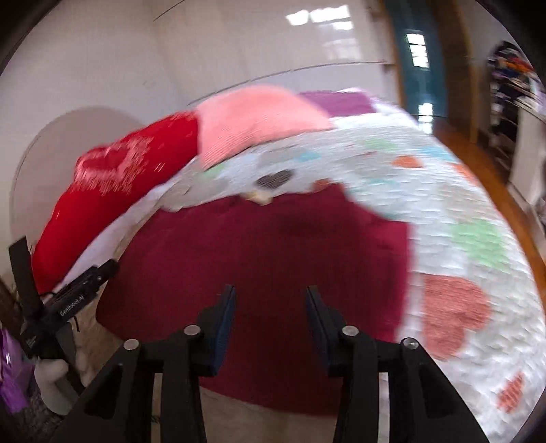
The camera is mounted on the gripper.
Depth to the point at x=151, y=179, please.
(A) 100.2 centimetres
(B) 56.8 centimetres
(B) 56.8 centimetres
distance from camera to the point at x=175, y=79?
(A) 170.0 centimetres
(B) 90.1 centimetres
(A) 170.0 centimetres
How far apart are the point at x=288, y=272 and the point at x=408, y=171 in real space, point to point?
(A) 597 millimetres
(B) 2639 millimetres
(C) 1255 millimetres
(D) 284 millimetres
(D) 284 millimetres
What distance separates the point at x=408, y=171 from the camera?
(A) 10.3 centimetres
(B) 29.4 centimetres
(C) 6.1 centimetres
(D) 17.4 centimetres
(B) 29.4 centimetres
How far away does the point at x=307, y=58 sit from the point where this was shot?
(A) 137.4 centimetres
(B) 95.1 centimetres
(A) 137.4 centimetres
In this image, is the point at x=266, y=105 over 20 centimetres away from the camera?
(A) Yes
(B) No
(A) Yes
